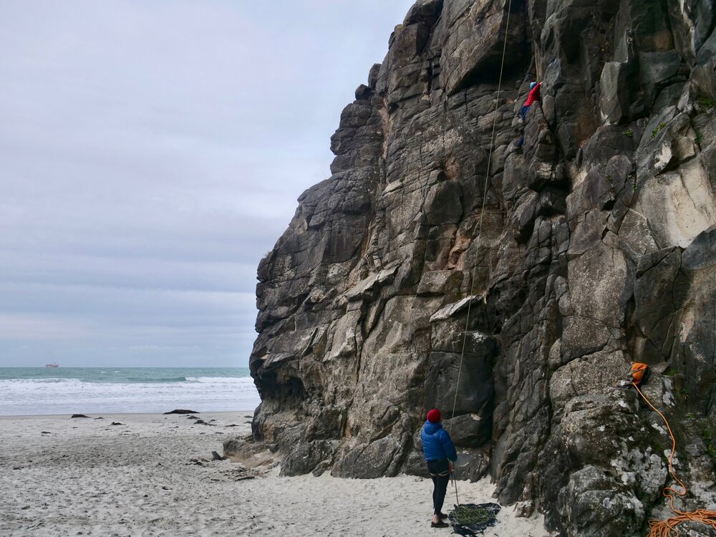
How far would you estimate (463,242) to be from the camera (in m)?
17.6

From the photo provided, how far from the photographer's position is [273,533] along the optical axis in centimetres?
1109

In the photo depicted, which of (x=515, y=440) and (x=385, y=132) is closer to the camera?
(x=515, y=440)

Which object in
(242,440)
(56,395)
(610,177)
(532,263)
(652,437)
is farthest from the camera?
(56,395)

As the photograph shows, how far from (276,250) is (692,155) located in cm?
1929

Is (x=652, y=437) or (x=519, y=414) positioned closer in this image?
(x=652, y=437)

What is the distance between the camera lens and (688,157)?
9.39 m

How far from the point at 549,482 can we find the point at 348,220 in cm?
1486

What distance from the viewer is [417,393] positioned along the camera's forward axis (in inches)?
616

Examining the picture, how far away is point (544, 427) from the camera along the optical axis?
1111 cm

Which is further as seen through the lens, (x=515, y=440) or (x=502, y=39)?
(x=502, y=39)

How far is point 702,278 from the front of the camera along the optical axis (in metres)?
8.60

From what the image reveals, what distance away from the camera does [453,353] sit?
49.1 feet

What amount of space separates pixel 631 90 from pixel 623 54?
3.02ft

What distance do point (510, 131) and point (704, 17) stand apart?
8319 mm

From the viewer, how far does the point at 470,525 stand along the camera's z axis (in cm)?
1025

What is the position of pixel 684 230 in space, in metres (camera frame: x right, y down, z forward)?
(5.74, -0.66, 9.29)

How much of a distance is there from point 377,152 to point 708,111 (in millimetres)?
15920

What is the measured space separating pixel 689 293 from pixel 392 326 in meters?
9.93

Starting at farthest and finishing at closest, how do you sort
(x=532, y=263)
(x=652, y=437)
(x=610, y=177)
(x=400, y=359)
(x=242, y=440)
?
(x=242, y=440)
(x=400, y=359)
(x=532, y=263)
(x=610, y=177)
(x=652, y=437)

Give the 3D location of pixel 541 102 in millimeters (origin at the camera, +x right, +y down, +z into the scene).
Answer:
(5039, -4548, 14523)

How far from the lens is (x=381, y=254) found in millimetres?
20391

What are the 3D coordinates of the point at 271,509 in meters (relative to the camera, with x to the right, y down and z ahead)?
(-2.16, 5.99, 13.16)
